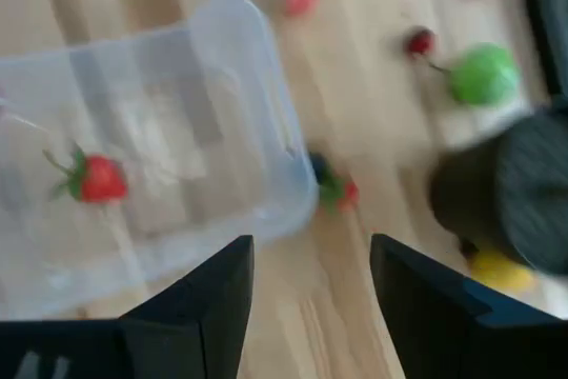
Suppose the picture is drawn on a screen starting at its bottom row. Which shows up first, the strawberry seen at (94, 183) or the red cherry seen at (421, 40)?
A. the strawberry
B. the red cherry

A. the strawberry

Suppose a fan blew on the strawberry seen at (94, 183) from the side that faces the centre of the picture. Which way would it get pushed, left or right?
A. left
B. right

A. left

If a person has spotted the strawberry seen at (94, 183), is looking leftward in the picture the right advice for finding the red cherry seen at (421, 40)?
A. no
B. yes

A. no

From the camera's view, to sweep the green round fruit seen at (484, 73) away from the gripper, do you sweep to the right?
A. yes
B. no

A. yes

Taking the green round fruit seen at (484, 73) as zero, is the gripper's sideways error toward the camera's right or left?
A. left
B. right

A. left

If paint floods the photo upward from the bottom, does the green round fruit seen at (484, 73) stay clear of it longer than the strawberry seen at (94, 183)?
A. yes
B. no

A. yes

